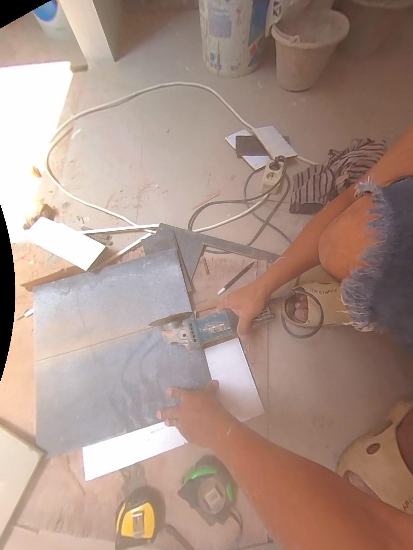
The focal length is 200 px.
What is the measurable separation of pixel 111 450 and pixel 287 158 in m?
0.933

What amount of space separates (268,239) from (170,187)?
15.00 inches

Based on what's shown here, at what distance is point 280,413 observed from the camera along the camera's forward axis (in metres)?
0.443

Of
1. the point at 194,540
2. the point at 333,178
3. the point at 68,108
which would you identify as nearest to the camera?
the point at 194,540

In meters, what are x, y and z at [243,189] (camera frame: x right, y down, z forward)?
(0.128, -0.297, 0.677)

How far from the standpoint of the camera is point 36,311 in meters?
0.505

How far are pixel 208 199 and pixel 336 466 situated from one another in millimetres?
740

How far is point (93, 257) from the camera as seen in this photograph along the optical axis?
510 mm

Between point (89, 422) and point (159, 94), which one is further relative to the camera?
point (159, 94)

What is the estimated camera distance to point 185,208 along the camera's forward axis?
25.53 inches

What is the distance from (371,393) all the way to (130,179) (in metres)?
0.911

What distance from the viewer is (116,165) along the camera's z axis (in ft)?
2.293

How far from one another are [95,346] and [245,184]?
2.192 ft

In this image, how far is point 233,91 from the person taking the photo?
920 mm

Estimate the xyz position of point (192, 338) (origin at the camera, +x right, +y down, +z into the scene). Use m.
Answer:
(-0.029, 0.132, 0.406)

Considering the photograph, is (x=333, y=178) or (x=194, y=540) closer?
(x=194, y=540)

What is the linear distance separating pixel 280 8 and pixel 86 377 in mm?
1405

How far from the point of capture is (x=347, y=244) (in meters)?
0.196

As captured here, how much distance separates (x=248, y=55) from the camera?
2.884 ft

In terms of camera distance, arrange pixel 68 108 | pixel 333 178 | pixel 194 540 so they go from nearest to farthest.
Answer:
pixel 194 540, pixel 333 178, pixel 68 108

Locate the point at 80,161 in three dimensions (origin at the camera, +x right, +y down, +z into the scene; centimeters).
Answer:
(-45.6, -41.2, 70.7)

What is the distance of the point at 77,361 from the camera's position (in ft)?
1.516
